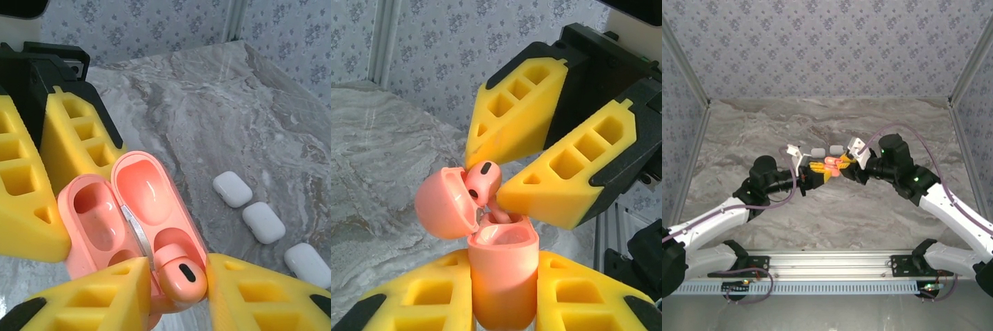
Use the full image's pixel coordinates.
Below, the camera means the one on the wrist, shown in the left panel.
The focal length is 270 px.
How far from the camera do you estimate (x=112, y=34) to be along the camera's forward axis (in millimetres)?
673

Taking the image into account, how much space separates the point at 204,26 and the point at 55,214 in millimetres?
798

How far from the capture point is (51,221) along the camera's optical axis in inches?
3.89

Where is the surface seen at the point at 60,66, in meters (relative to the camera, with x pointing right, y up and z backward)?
(-0.054, 0.051, -0.140)

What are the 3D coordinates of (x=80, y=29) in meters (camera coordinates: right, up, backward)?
(-0.198, 0.319, -0.635)

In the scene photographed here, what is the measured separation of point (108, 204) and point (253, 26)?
0.791 metres

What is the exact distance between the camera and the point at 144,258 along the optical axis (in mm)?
87

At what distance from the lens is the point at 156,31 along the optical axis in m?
0.716

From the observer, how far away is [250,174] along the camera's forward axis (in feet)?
1.470

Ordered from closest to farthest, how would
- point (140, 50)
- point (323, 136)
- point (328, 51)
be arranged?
point (323, 136)
point (328, 51)
point (140, 50)

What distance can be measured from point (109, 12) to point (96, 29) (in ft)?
0.169

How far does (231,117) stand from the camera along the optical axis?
21.27 inches

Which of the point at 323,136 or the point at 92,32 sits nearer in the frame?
the point at 323,136

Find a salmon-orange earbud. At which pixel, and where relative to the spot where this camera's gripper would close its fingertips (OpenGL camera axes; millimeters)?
[180,275], offset (1, 0, 7)

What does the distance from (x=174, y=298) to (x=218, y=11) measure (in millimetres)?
829

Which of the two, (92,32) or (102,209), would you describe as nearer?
(102,209)

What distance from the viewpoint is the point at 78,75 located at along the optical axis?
0.157 meters

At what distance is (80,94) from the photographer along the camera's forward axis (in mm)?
134
